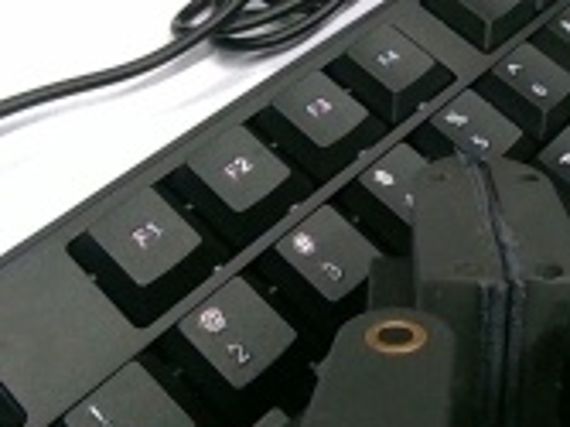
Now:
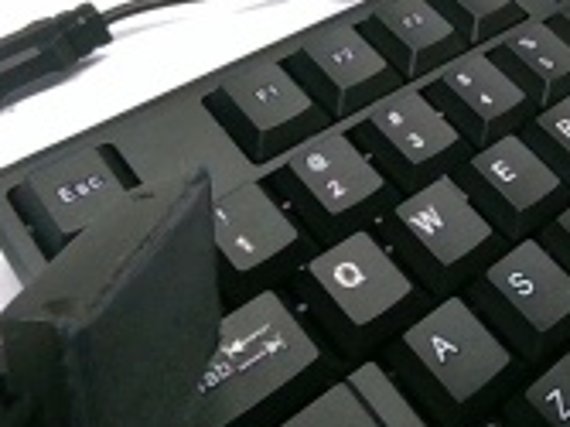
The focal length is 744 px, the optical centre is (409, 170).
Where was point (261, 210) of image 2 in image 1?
[147, 397]
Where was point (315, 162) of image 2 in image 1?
[211, 320]
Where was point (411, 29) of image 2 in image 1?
[317, 119]
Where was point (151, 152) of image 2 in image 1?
[6, 331]
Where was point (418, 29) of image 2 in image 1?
[325, 118]
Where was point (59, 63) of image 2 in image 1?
out of view
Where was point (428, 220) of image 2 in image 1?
hidden
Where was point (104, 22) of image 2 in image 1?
out of view
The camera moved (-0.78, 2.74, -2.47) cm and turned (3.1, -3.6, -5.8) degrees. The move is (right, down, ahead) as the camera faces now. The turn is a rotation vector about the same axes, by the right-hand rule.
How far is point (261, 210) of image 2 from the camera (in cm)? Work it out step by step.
Match in image 1: (147, 397)
Lens distortion: small
Corrected for the turn = (147, 397) rotated by (-3.1, 3.6, 5.8) degrees = (171, 411)
Disparity in y = 411 - 210 = 201 px
Pixels from centre = 411 - 170 = 241 px
Depth = (focal length · move down - pixels from centre · move ahead) / disparity = (744 · 2.74 - 241 · (-2.47)) / 201 = (2038.56 - (-595.27)) / 201 = 2633.83 / 201 = 13.1 cm
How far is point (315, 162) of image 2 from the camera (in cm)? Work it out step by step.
Match in image 1: (211, 320)
Lens distortion: small
Corrected for the turn = (211, 320) rotated by (-3.1, 3.6, 5.8) degrees = (242, 341)
Disparity in y = 341 - 162 = 179 px
Pixels from centre = 341 - 170 = 171 px
Depth = (focal length · move down - pixels from centre · move ahead) / disparity = (744 · 2.74 - 171 · (-2.47)) / 179 = (2038.56 - (-422.37)) / 179 = 2460.93 / 179 = 13.7 cm
